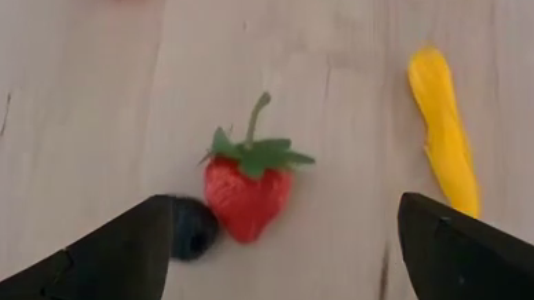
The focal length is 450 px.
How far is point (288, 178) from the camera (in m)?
0.158
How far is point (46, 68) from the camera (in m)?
0.203
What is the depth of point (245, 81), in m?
0.192
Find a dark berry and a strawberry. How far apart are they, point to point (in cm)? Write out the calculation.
Dark berry: pixel (191, 227), depth ≈ 15.9 cm
Strawberry: pixel (247, 182), depth ≈ 15.1 cm
Gap in the image plane ≈ 2.6 cm
Depth gap = 15.9 − 15.1 = 0.8 cm
Straight-line distance = √(gap in the image plane² + depth gap²) = √(2.6² + 0.8²) = 2.7 cm
